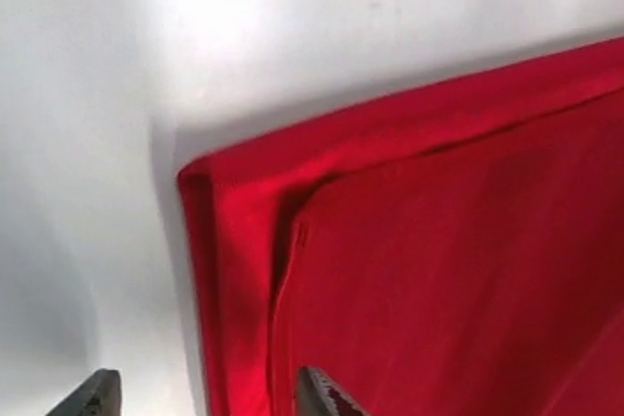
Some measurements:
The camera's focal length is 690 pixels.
What is the lateral distance, with direction, from the gripper tips to the cloth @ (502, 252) (millimeters)? Roughly is fine. Write numbers in words.
Right by eighty-five millimetres
Would the hand remain short of the cloth following a 100 millimetres forward move along its axis? Return a boolean.
False
